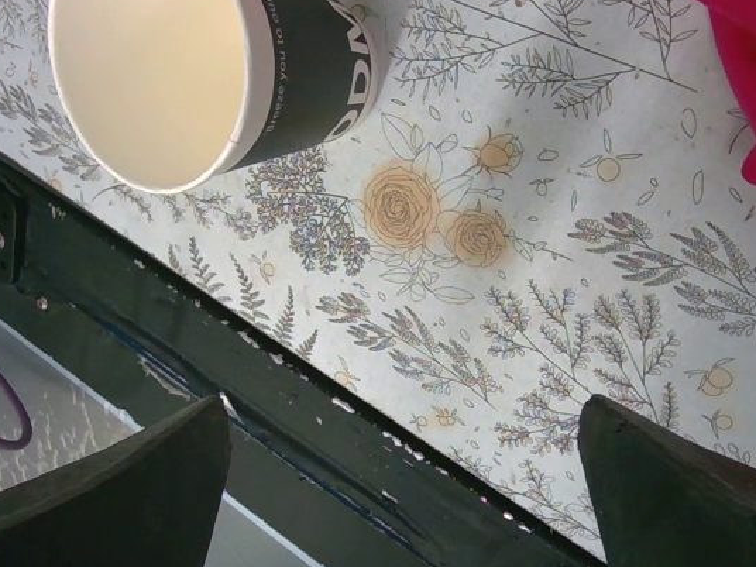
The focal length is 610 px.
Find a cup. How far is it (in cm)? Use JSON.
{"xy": [215, 75], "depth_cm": 19.4}
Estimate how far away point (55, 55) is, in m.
0.214
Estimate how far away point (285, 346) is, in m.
0.356
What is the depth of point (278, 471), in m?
0.386
